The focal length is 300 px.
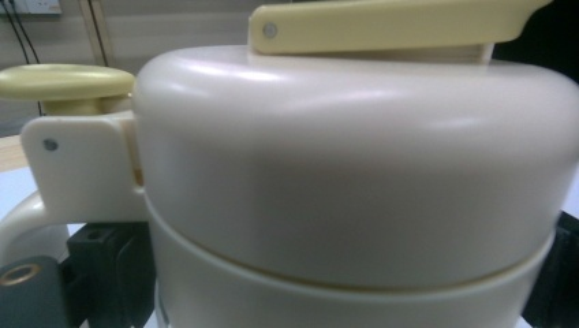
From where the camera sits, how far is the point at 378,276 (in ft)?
0.148

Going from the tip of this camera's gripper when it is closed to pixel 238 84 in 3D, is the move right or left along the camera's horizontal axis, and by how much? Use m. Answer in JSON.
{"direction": "left", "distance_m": 0.017}

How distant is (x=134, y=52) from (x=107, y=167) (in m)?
1.359

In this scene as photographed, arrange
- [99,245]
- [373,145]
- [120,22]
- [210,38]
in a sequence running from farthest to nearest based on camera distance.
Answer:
[210,38] > [120,22] > [99,245] > [373,145]

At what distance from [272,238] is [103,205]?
0.042m

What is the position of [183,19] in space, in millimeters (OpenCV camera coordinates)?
(-446, -607, 1239)

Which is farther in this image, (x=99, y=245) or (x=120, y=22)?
(x=120, y=22)

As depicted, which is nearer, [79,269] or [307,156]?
[307,156]

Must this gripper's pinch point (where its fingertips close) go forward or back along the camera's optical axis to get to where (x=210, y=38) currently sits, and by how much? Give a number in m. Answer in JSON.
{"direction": "forward", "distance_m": 1.232}

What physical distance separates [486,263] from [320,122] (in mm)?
35

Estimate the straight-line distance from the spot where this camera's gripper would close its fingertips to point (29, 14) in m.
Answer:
1.273

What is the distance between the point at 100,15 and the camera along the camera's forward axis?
3.496 feet

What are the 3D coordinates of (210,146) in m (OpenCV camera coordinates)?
(-0.011, -0.003, 0.043)

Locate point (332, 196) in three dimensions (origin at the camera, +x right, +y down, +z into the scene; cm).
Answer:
(0.6, 0.4, 4.1)

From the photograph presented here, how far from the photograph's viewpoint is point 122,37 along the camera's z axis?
1.145 meters

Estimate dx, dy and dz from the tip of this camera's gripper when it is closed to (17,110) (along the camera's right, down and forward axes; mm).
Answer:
(-975, -200, 928)

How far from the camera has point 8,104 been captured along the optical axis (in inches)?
40.12

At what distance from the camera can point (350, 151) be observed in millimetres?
39

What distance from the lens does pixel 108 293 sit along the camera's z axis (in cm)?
6.2

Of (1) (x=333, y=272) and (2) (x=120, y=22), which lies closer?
(1) (x=333, y=272)

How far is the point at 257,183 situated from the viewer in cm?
4.3

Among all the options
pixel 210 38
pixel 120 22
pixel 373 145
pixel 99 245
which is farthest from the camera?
pixel 210 38

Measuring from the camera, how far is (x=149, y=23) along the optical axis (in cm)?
117.3

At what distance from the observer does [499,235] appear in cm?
4.6

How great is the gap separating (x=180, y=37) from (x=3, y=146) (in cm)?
115.0

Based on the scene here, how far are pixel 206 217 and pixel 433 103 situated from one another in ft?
0.125
